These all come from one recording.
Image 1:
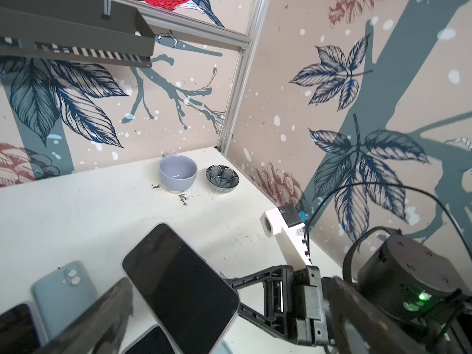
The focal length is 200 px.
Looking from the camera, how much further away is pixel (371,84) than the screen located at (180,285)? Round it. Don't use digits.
Twenty-six centimetres.
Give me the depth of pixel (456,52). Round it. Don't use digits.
Thirty-nine centimetres.
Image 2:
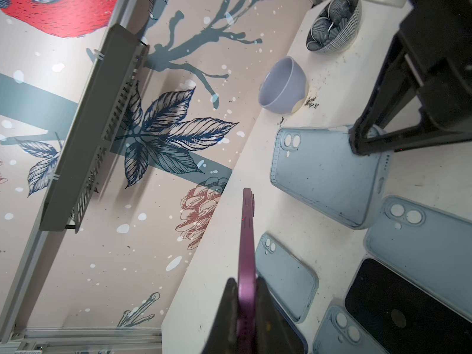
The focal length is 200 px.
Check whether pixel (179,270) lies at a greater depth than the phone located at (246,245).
Yes.
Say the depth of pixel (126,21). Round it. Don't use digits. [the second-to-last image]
Forty-three centimetres.
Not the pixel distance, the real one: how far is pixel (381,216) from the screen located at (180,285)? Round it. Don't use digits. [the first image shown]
Fifty-five centimetres.
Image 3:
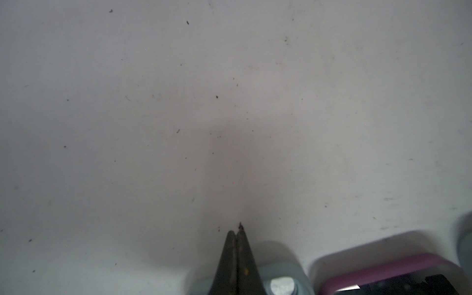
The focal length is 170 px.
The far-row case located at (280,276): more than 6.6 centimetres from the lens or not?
Yes.
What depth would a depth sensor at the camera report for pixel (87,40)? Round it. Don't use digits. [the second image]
Forty-seven centimetres.
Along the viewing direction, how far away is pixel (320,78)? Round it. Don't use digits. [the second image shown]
Forty-four centimetres.
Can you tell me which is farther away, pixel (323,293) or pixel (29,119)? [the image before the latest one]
Pixel (29,119).
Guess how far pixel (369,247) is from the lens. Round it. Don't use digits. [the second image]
Twenty-five centimetres.
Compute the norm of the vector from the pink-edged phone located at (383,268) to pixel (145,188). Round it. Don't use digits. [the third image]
Fourteen centimetres.
